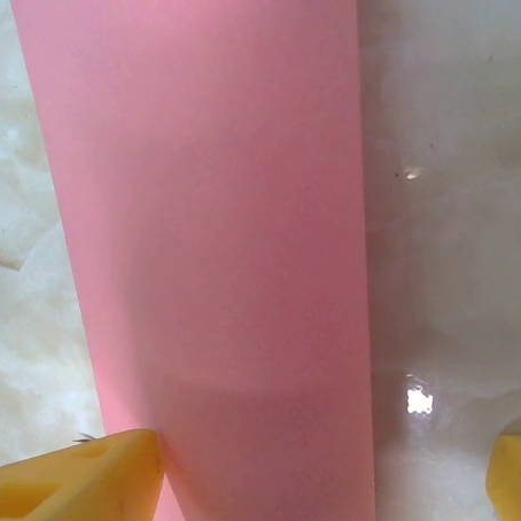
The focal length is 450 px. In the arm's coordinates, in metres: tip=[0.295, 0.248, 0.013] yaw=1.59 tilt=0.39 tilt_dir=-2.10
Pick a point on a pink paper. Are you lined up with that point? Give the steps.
Pink paper: pixel (200, 121)
Where the gripper would land: (339, 439)
Gap right in the picture ≈ -0.027 m
Gap up in the picture ≈ 0.066 m
Picture right, in the arm's axes = (cos(yaw), sin(yaw)) = (cos(1.59), sin(1.59)) = (-0.019, 1.000)
Picture up, in the arm's axes = (-sin(yaw), cos(yaw)) = (-1.000, -0.019)
Move = gap right * picture right + gap up * picture up = -0.027 * (-0.019, 1.000) + 0.066 * (-1.000, -0.019) = (-0.065, -0.028) m
Target = tip + move = (0.295, 0.248) + (-0.065, -0.028) = (0.230, 0.220) m
Length of the move = sqrt((-0.065)^2 + (-0.028)^2) = 0.071 m
Lined up (within 0.02 m)? 0.071 >= 0.02, so no
